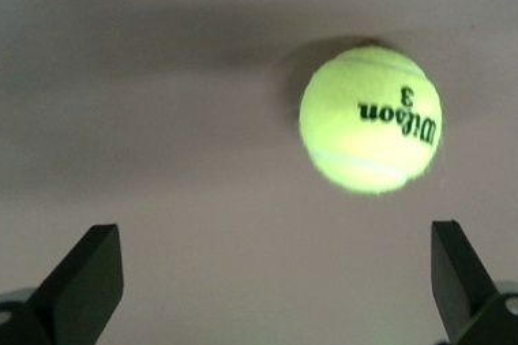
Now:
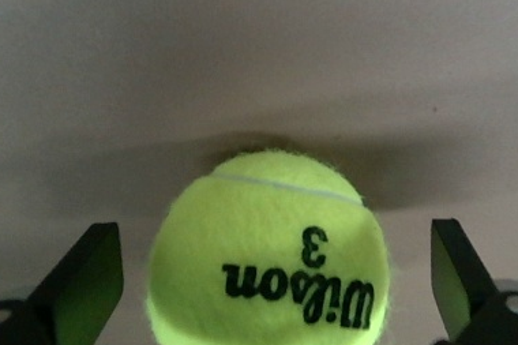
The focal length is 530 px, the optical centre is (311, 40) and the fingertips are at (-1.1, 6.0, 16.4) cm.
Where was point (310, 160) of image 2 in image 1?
[397, 53]
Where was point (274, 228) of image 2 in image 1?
[385, 86]
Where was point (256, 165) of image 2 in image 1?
[368, 53]
